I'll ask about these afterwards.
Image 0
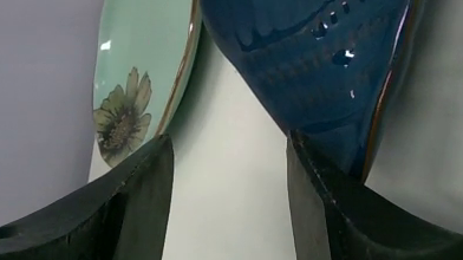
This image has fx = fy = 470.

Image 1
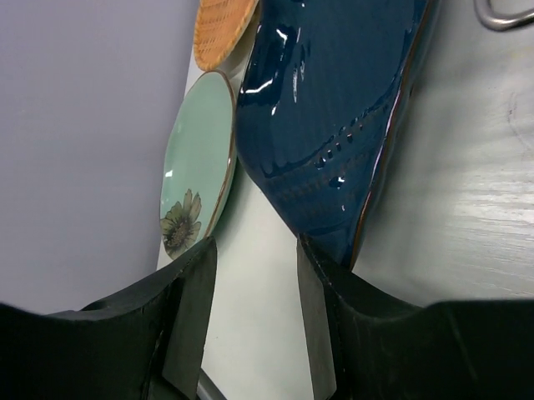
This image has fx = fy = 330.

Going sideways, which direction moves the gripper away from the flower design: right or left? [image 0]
Right.
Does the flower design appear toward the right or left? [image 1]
Left.
